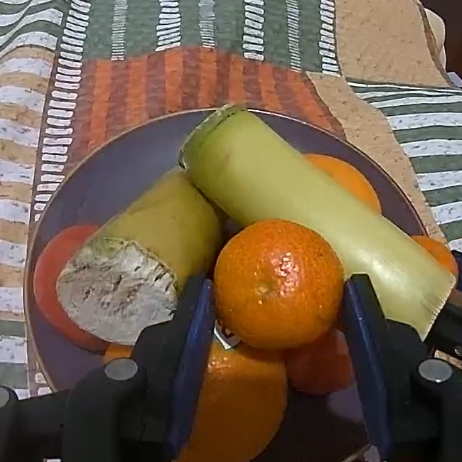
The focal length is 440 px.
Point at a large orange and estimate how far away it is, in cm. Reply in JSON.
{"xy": [278, 277], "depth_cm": 11.6}
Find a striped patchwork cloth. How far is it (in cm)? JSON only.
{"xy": [29, 18], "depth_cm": 27.1}
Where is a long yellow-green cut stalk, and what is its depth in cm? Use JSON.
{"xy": [234, 158], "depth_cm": 16.0}
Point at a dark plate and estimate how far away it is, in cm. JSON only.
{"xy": [321, 434], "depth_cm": 16.8}
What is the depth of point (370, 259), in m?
0.14
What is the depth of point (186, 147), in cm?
16.8
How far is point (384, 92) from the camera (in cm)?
34.9
